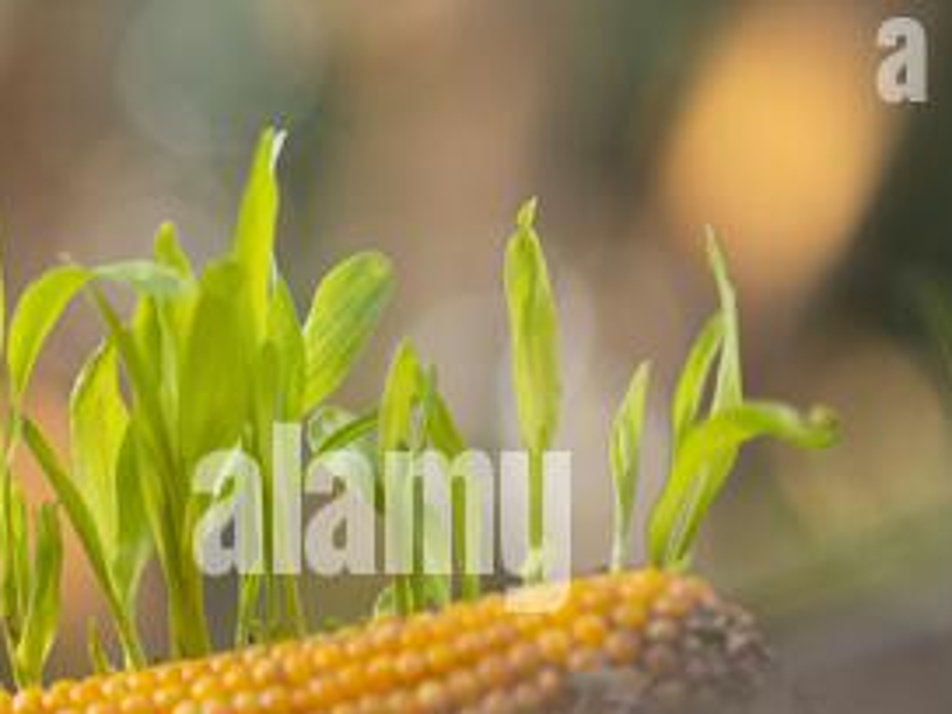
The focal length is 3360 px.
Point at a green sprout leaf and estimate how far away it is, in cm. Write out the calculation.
Position in the image: (533, 369)
Endpoints: (530, 201), (540, 579)
Size in the image = √((540 − 530)² + (579 − 201)²) = 378 px
True size ≈ 6.6 cm
Depth = focal length × true size / size in the image = 3360 × 6.6 / 378 = 58.7 cm
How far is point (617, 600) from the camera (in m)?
0.54
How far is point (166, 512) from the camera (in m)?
0.59
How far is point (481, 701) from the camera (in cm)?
52.5
